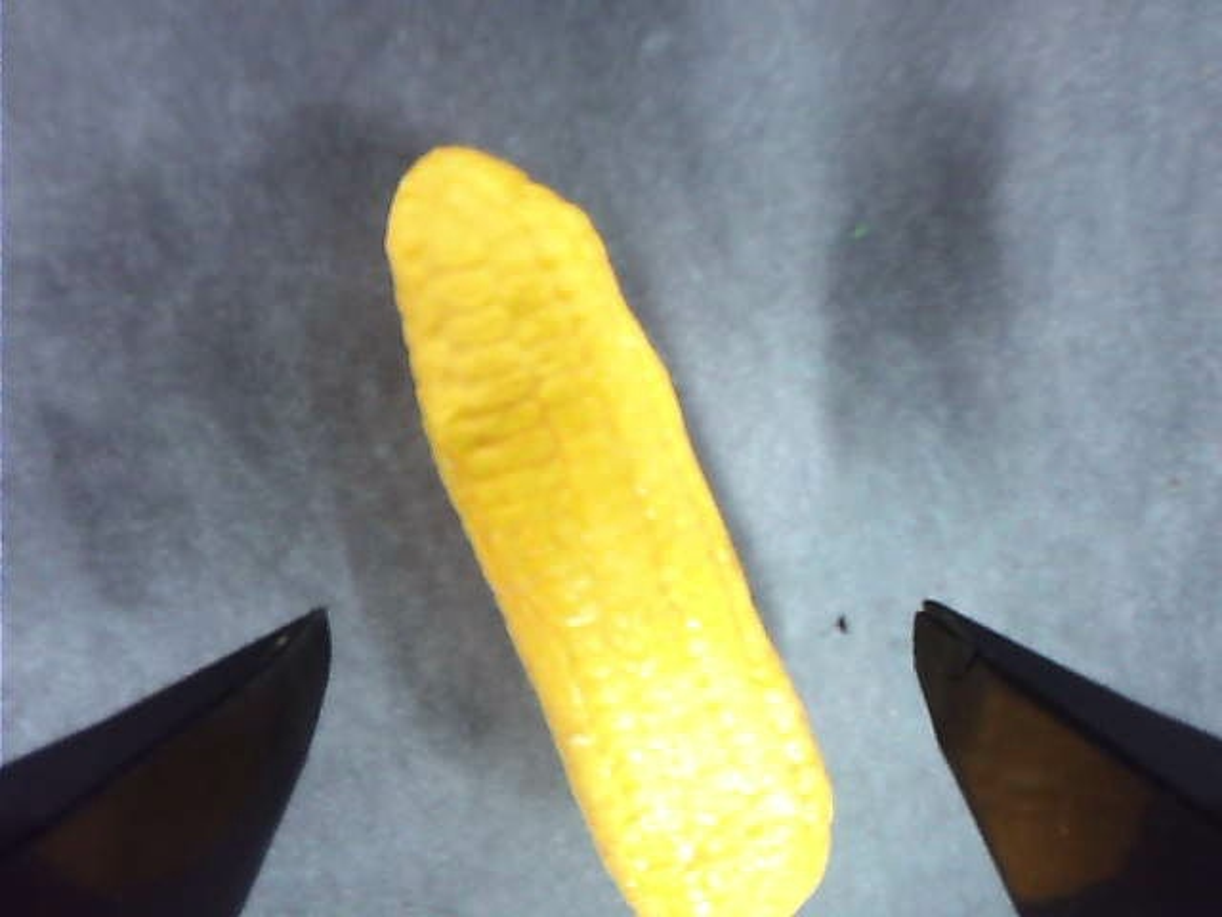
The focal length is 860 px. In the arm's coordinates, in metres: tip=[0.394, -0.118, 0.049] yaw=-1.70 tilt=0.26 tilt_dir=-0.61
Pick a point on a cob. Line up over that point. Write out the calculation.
Cob: at (606, 554)
Spot straight below the gripper: (624, 634)
Offset right in the picture ≈ -0.003 m
Offset up in the picture ≈ 0.012 m
Picture right, in the arm's axes = (cos(yaw), sin(yaw)) = (cos(-1.70), sin(-1.70)) = (-0.129, -0.992)
Picture up, in the arm's axes = (-sin(yaw), cos(yaw)) = (0.992, -0.129)
Move = offset right × picture right + offset up × picture up = -0.003 × (-0.129, -0.992) + 0.012 × (0.992, -0.129) = (0.012, 0.001) m
New position = tip + move = (0.394, -0.118) + (0.012, 0.001) = (0.406, -0.117) m
Length of the move = √(0.012² + 0.001²) = 0.012 m
Already lined up (within 0.02 m)? 0.012 < 0.02, so yes
